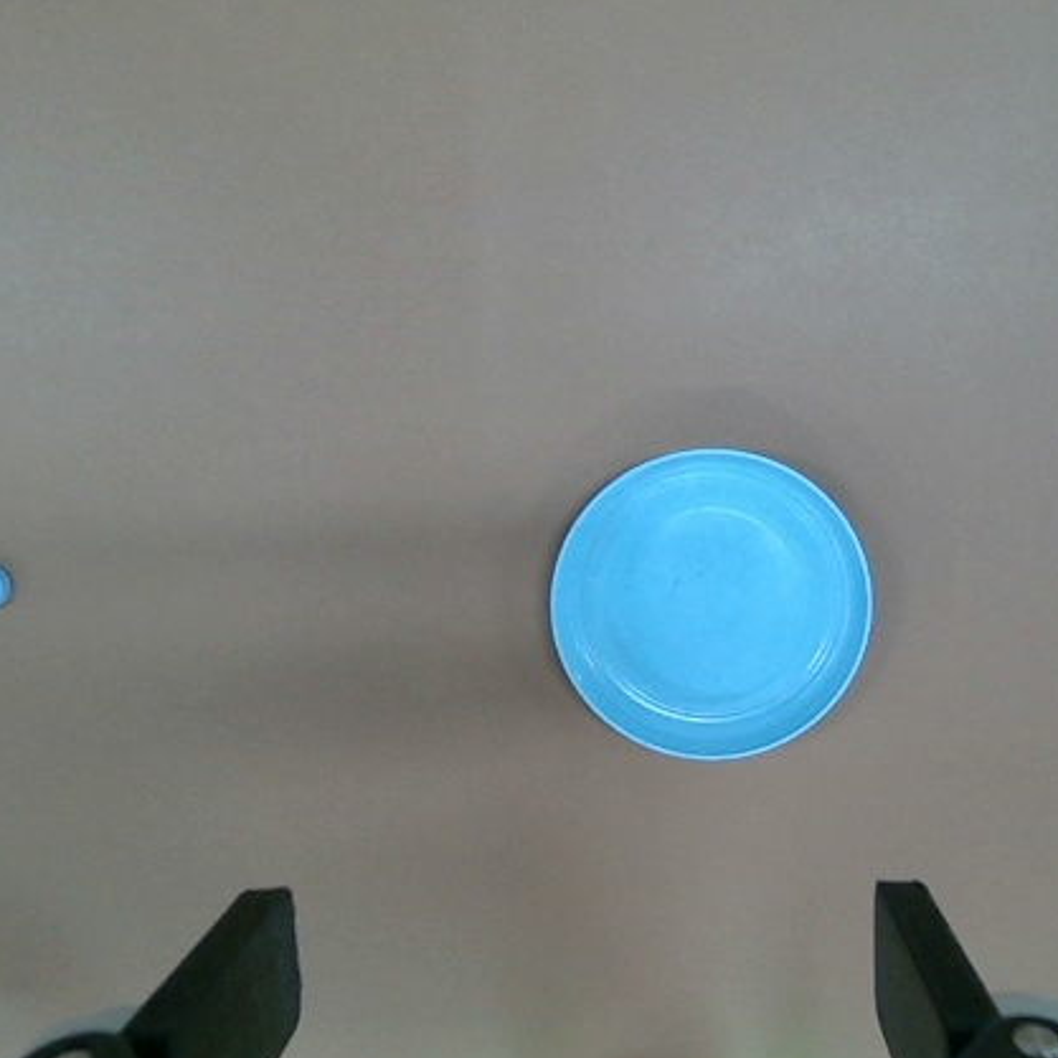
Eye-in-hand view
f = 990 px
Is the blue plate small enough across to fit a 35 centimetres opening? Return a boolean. true
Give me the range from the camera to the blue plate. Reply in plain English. Measured from the camera, the blue plate is 62.0 centimetres away.
